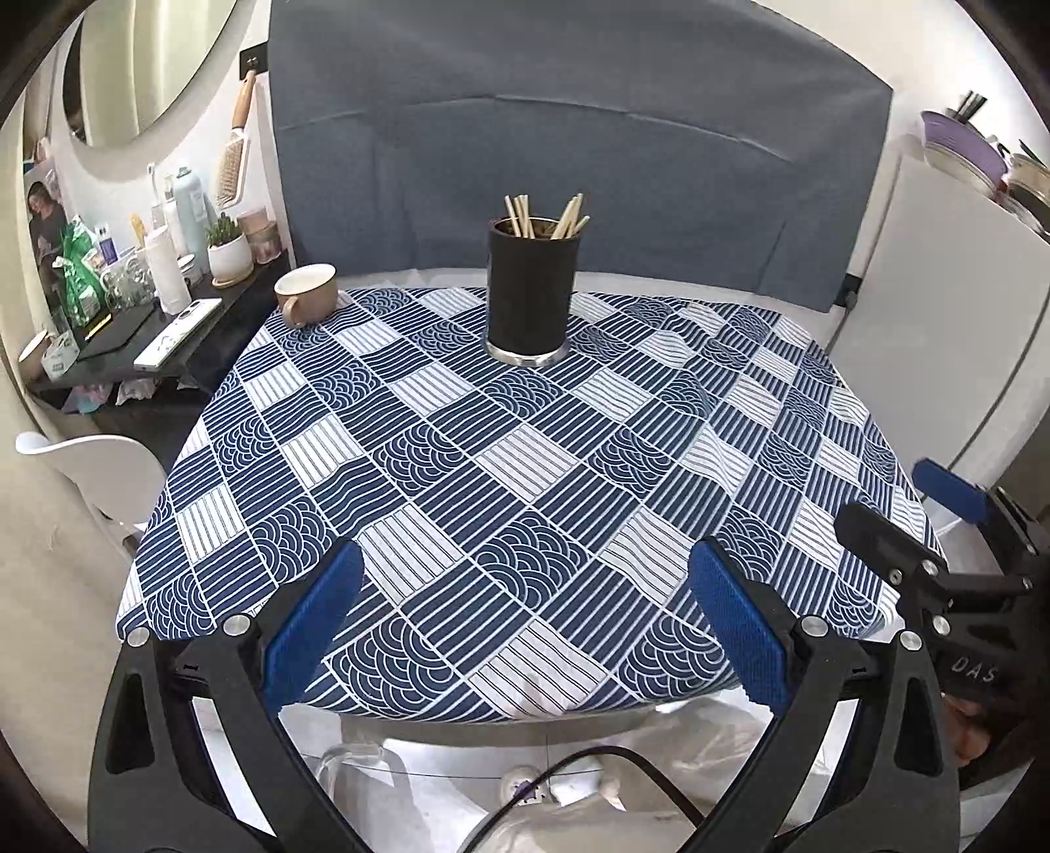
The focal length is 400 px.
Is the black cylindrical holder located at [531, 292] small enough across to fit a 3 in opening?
No.
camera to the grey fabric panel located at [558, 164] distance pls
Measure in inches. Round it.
Its depth is about 21 in.
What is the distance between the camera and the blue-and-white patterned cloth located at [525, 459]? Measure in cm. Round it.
I'd estimate 39 cm.
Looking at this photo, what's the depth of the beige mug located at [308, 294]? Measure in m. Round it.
About 0.49 m from the camera.
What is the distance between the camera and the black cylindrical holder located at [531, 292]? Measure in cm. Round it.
43 cm.
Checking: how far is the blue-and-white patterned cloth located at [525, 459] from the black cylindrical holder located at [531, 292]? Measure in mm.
Approximately 187 mm.
